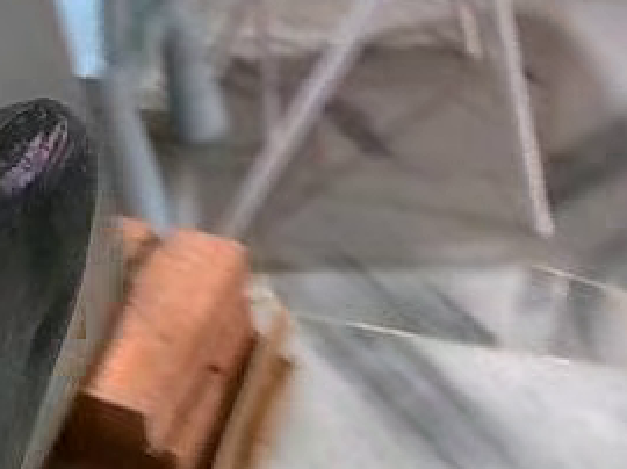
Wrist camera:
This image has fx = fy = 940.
Which of pixel x=177, y=393 and pixel x=335, y=419 is at the front, depth-wise? Answer: Pixel x=177, y=393.
Which is at a greater distance from the camera, pixel x=119, y=319 or pixel x=419, y=328? Answer: Pixel x=419, y=328.
Estimate the real-world distance between pixel x=126, y=244 and pixel x=535, y=289. Round it. Answer: Around 49 centimetres.
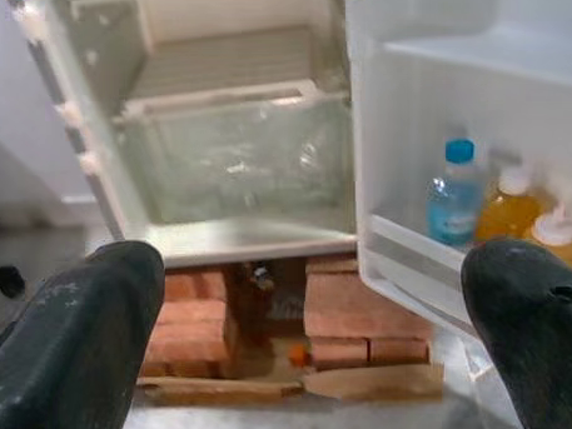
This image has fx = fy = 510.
Which of pixel x=553, y=378 and pixel x=356, y=29 is at the front, depth-wise? Answer: Pixel x=553, y=378.
Which is at a greater distance from the camera, pixel x=436, y=5 or pixel x=381, y=342? Answer: Pixel x=381, y=342.
Estimate the real-world distance between pixel x=337, y=234 and pixel x=356, y=29. Round it. Answer: Around 42 centimetres.
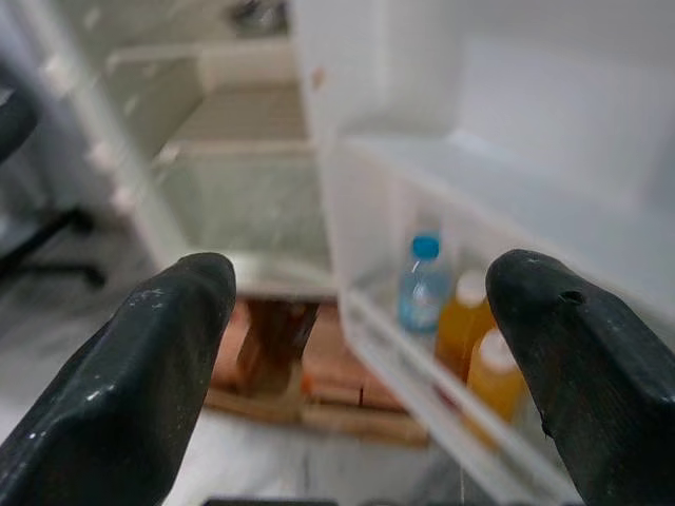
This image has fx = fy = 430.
Which of pixel x=435, y=192 and pixel x=358, y=441 is at the front, depth-wise? Answer: Pixel x=435, y=192.
Which is at a greater distance from the camera, pixel x=220, y=467 or pixel x=138, y=82? Answer: Pixel x=220, y=467.
Estimate the real-world distance between pixel x=358, y=441 and pixel x=220, y=467. Round it. Answer: Around 27 centimetres.
